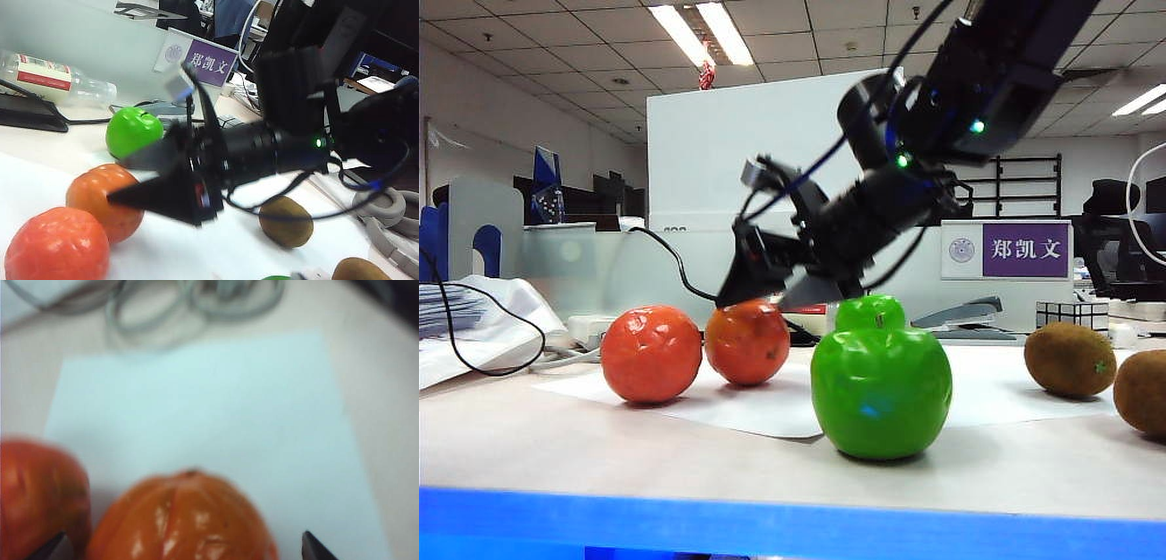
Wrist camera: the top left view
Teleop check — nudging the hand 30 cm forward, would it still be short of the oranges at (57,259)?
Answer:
nope
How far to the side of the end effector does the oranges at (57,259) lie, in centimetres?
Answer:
left 7.2
